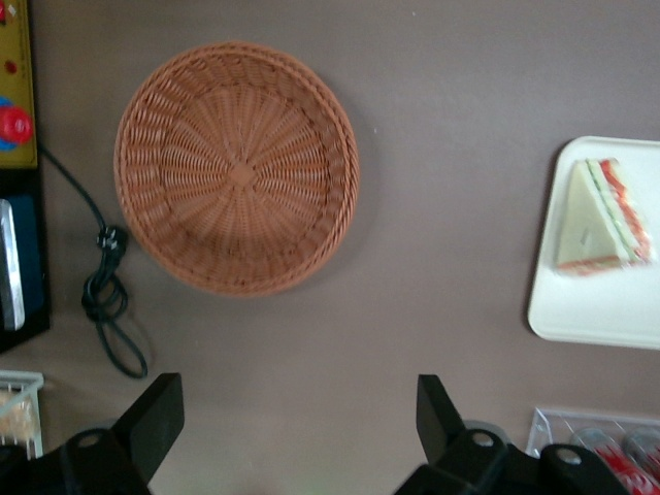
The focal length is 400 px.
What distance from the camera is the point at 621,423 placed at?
1.867 feet

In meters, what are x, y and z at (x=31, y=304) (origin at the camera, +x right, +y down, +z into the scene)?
(-0.388, 0.067, 0.512)

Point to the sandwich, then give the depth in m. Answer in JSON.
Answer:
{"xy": [603, 217], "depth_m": 0.452}

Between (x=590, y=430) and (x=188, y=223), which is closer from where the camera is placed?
(x=188, y=223)

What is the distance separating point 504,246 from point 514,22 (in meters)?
0.272

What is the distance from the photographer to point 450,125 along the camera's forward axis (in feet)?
1.631

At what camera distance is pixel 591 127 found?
49.1 cm

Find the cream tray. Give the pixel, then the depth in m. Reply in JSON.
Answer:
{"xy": [609, 308], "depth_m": 0.534}

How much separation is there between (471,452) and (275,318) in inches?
18.81

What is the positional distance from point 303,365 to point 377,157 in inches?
12.11

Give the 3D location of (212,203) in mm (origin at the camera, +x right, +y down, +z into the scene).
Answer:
(-155, -64, 517)

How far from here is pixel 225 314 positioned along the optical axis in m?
0.563

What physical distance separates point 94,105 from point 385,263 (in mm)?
429

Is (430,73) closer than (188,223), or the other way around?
(430,73)

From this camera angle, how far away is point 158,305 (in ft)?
1.853

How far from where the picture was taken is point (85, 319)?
57.3cm

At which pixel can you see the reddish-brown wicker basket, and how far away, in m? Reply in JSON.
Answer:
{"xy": [238, 171], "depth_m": 0.506}

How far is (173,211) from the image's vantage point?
0.520 m

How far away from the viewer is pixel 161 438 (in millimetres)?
129
